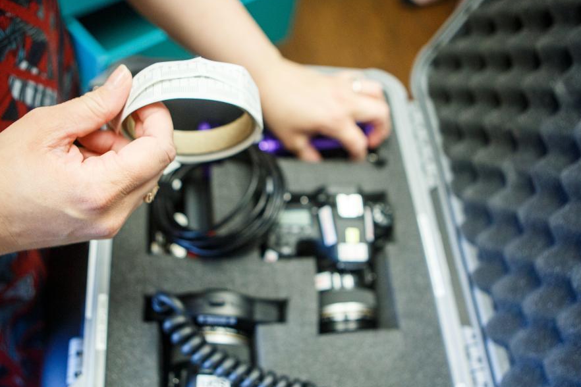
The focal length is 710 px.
Q1. the camera lens located at (347,310), width
1. 15.0 centimetres 2. 24.0 centimetres 3. 5.9 centimetres 4. 9.4 centimetres
A1. 3

